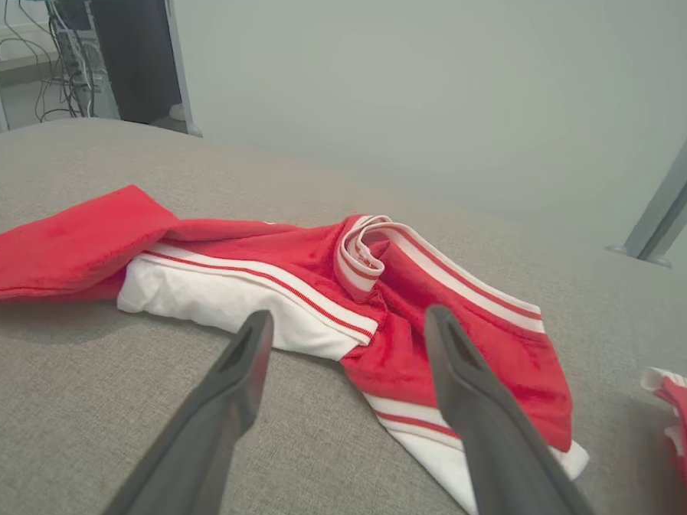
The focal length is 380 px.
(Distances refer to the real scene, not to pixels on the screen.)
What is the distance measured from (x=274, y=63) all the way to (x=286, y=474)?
78.1cm

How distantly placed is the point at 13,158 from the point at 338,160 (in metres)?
0.54

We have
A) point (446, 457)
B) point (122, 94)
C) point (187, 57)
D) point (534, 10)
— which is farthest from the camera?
point (122, 94)

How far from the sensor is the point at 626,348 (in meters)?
0.26

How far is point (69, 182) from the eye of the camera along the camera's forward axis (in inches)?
15.36

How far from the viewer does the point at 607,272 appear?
1.124ft

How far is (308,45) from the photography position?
0.72 m

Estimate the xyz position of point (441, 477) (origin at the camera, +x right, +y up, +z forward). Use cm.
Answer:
(4.7, -10.6, 17.3)

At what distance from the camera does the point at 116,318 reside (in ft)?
0.80

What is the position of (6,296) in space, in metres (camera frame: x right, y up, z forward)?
(-0.193, -0.022, 0.210)

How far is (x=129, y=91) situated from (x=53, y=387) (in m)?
1.65

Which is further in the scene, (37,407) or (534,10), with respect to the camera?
(534,10)

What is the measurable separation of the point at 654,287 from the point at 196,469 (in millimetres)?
409

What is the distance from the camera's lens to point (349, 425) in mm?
196

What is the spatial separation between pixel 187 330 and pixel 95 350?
0.06m

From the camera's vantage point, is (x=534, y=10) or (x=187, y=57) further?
(x=187, y=57)

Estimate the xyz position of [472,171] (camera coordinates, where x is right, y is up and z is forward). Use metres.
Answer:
(0.233, 0.156, 0.699)

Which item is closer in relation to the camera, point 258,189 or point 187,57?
point 258,189

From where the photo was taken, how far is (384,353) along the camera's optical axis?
0.665ft

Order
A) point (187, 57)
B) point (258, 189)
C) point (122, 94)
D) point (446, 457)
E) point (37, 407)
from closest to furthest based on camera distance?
point (446, 457), point (37, 407), point (258, 189), point (187, 57), point (122, 94)

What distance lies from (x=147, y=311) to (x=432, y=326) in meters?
0.20

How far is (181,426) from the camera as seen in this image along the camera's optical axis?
6.5 centimetres

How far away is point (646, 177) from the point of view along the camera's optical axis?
22.80 inches
